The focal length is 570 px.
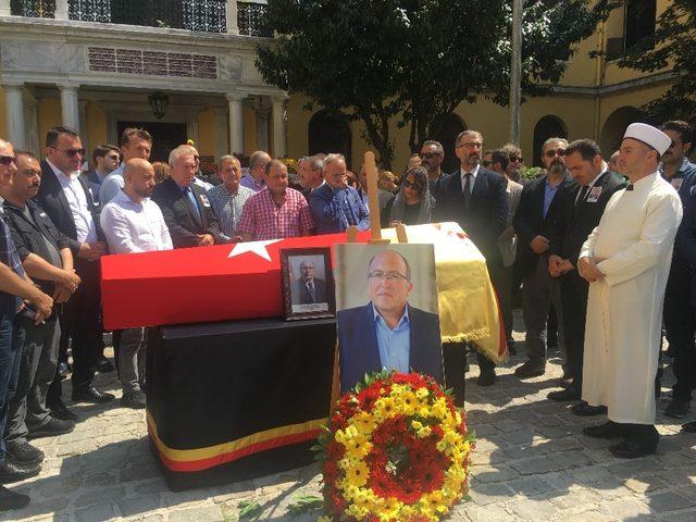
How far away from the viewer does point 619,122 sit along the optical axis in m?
19.9

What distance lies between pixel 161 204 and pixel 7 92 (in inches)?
382

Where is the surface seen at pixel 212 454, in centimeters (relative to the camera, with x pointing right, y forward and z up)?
(-77, 325, -110)

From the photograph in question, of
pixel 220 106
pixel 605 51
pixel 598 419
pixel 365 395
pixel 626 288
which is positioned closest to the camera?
pixel 365 395

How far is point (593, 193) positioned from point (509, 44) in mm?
10004

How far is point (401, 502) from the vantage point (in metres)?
2.71

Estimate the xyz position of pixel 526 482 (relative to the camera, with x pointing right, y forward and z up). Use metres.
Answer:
(1.03, 3.30, -1.28)

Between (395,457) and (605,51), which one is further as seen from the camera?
(605,51)

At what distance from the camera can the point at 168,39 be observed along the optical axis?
515 inches

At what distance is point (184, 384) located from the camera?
124 inches

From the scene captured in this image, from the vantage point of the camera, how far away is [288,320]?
3.38m

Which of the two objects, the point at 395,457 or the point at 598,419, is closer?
the point at 395,457

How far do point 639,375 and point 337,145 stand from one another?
14.5 metres

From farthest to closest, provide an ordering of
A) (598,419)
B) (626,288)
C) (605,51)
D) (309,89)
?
(605,51) → (309,89) → (598,419) → (626,288)

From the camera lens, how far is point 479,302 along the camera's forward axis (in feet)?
12.1

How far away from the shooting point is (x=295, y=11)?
38.3 feet

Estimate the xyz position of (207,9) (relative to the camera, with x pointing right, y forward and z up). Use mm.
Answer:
(-3427, 13906, 6127)

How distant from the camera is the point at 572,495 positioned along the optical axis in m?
3.15

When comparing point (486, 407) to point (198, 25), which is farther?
point (198, 25)

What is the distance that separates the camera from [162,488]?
326 cm

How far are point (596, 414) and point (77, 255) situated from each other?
4131 mm

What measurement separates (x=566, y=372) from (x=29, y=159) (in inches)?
171

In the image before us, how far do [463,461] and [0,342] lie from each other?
2491 mm
